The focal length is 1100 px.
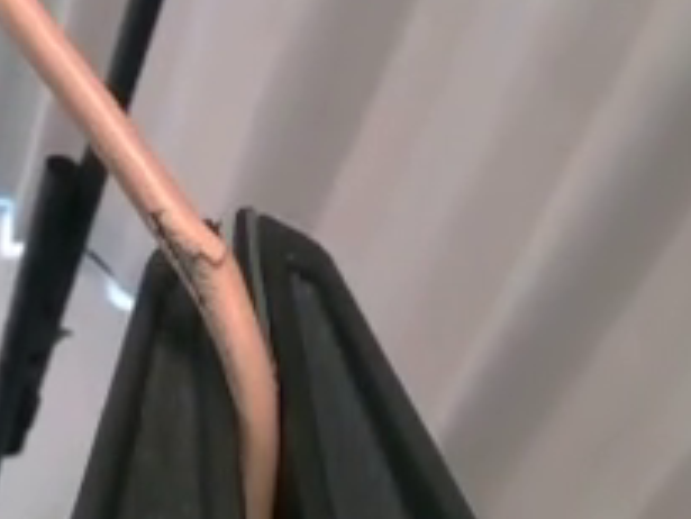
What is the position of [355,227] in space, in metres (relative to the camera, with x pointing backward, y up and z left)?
(-1.516, 0.045, -0.007)

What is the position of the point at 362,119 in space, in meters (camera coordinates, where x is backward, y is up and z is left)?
(-1.463, 0.185, -0.015)

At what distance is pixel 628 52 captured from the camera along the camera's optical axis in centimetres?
124.4

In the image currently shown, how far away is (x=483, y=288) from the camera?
1.435 m

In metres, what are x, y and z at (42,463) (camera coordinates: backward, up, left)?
(-1.466, -0.284, 0.424)

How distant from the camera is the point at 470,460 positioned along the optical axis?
4.867 feet

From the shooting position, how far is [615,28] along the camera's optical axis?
1.242 metres

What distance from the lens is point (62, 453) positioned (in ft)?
4.903

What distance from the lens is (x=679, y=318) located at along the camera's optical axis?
4.270 ft

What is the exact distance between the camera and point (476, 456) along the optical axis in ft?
4.846

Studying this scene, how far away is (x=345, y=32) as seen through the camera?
4.613 ft

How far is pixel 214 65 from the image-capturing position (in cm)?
155.8

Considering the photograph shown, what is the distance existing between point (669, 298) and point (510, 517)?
387 millimetres

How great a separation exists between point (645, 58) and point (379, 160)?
36.6 cm
